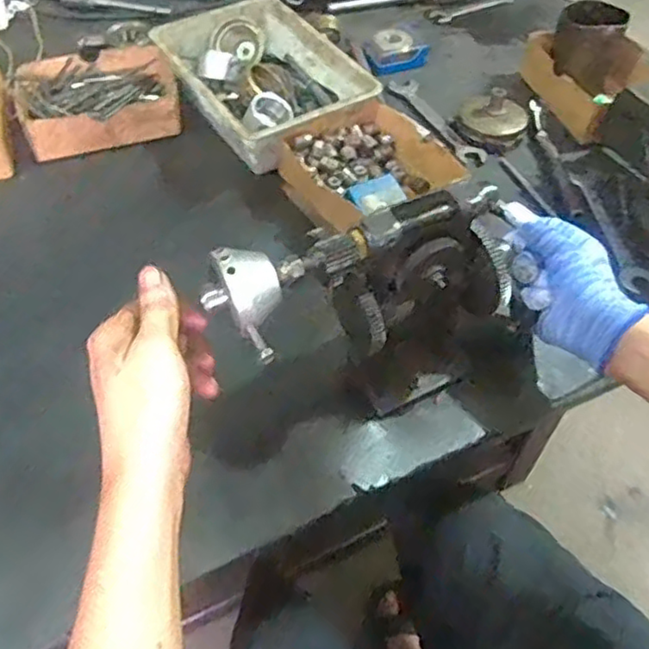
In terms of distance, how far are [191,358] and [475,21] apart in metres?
0.775

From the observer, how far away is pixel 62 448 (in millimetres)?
504

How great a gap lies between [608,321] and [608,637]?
253 millimetres

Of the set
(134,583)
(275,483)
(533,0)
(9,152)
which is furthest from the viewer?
(533,0)

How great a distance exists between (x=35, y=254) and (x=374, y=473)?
386 mm

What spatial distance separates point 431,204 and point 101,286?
33.0cm

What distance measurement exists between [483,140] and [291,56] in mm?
263

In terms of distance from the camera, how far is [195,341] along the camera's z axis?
15.36 inches

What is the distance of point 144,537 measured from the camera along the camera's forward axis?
0.313 m

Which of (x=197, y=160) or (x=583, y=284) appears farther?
(x=197, y=160)

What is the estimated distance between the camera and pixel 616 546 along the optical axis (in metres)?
1.116

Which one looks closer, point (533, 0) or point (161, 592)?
point (161, 592)

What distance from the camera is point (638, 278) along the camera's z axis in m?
0.612

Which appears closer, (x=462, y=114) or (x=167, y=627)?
(x=167, y=627)

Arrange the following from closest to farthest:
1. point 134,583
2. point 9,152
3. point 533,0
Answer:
point 134,583
point 9,152
point 533,0

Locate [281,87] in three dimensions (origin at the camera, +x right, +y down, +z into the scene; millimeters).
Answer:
(-51, -280, 731)

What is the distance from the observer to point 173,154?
2.270 ft

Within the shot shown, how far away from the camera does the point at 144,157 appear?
689 mm

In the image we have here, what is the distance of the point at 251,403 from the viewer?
19.62 inches

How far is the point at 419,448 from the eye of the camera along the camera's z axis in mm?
513

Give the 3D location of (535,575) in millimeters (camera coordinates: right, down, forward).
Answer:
(174, 204, 576)

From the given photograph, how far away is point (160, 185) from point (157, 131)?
8.2 centimetres

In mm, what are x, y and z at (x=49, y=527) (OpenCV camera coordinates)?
(-194, 141, 470)
